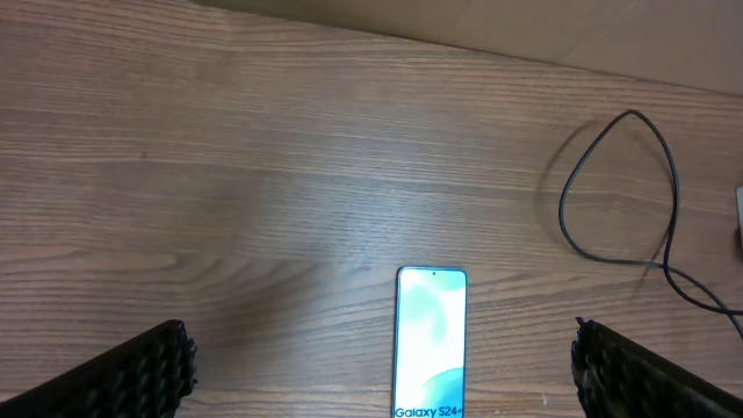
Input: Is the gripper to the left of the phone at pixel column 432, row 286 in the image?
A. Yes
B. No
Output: A.
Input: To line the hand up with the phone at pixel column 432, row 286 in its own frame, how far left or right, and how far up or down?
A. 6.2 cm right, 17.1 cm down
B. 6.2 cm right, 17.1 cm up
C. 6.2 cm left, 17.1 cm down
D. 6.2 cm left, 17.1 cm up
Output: A.
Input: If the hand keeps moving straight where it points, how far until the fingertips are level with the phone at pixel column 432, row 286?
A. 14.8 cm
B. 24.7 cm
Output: B.
